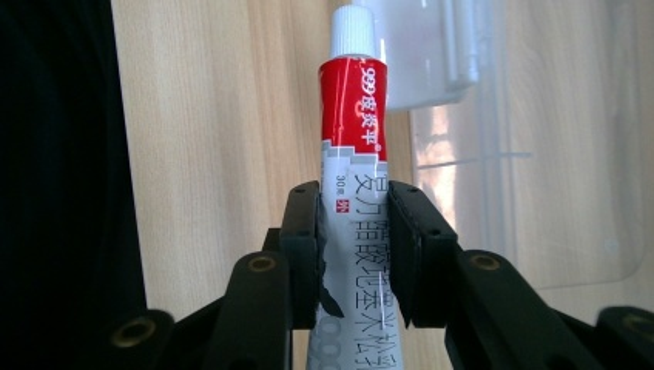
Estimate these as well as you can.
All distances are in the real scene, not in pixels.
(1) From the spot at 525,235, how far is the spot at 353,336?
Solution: I'd say 0.202 meters.
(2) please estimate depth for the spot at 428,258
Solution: Around 0.070 meters.
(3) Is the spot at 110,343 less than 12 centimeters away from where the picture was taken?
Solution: yes
